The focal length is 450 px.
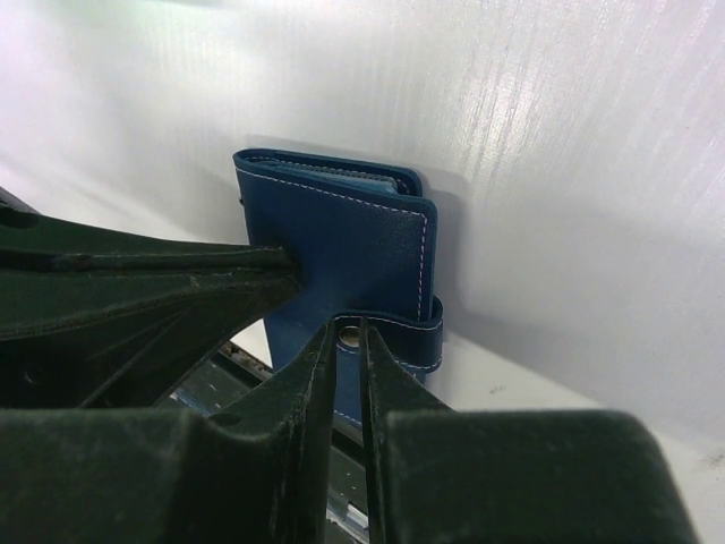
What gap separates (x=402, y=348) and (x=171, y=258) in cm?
7.8

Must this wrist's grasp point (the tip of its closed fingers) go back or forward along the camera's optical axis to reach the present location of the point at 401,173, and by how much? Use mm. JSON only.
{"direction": "back", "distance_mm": 19}

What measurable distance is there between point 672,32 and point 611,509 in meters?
0.10

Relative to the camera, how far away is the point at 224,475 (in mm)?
45

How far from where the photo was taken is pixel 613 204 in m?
0.11

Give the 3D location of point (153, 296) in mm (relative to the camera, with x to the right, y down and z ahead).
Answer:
(-60, 6, 125)

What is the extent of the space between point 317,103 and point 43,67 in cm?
17.1

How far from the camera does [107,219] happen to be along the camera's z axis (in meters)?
0.26

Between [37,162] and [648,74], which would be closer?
[648,74]

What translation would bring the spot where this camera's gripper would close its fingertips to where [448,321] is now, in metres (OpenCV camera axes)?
(0.034, -0.004, 0.004)

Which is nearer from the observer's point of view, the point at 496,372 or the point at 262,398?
the point at 262,398

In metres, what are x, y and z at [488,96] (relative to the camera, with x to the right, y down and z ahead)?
(0.031, -0.045, 0.111)

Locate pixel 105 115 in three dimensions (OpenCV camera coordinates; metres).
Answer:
(-0.122, -0.075, 0.207)

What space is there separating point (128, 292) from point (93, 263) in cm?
1.3

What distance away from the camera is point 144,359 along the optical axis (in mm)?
146

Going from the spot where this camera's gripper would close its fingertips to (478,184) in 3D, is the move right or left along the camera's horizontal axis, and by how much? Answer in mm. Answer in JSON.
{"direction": "right", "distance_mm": 38}

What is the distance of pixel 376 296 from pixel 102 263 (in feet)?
0.27

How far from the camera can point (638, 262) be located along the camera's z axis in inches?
4.34

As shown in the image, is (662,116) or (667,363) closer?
(662,116)

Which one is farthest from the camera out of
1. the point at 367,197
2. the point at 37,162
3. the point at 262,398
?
the point at 37,162

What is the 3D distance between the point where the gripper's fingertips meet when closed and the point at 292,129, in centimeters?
7.1

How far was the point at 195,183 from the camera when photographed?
194 millimetres

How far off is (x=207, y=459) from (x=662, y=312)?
0.12m

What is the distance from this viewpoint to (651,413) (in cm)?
12.8

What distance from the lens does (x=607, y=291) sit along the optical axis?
11.8 centimetres

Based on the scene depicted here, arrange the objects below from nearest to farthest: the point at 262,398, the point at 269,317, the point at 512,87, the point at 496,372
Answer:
the point at 262,398 < the point at 512,87 < the point at 496,372 < the point at 269,317

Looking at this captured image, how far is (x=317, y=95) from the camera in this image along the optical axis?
13.9 centimetres
